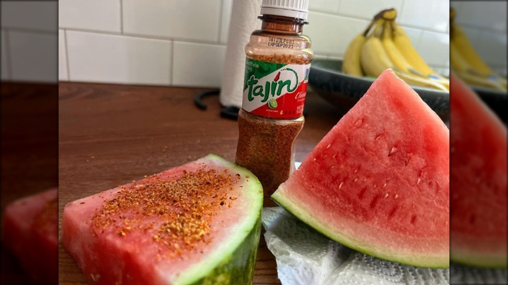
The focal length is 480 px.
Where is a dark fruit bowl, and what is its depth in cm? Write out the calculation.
Position in the image: (358, 86)
Opposite edges: (309, 77), (449, 105)
Size in the image = √((449 − 309)² + (105 − 77)²) = 143 px
True size ≈ 14.7 cm
Depth = focal length × true size ÷ size in the image = 480 × 14.7 ÷ 143 = 49.3 cm
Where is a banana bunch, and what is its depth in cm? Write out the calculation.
Position in the image: (389, 54)
Opposite edges: (355, 37), (449, 84)
Size in the image = √((449 − 355)² + (84 − 37)²) = 105 px
True size ≈ 12.3 cm
Depth = focal length × true size ÷ size in the image = 480 × 12.3 ÷ 105 = 56.2 cm
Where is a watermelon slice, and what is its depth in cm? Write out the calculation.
Position in the image: (379, 179)
Opposite edges: (375, 256), (387, 70)
Size in the image = √((387 − 375)² + (256 − 70)²) = 186 px
True size ≈ 12.5 cm
Depth = focal length × true size ÷ size in the image = 480 × 12.5 ÷ 186 = 32.3 cm
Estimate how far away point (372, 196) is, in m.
0.32
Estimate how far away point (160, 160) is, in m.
0.41
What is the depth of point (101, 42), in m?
0.52
